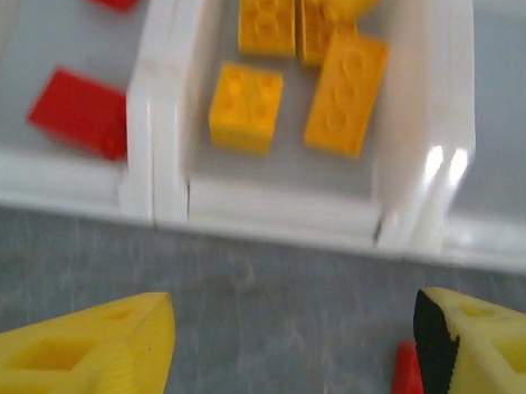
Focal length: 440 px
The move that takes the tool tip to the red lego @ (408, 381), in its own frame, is fifty-nine millimetres right, one hundred twenty-one millimetres down and seventy-four millimetres forward.
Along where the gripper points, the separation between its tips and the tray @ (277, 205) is one hundred two millimetres.
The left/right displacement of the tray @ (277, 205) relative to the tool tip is five millimetres left.
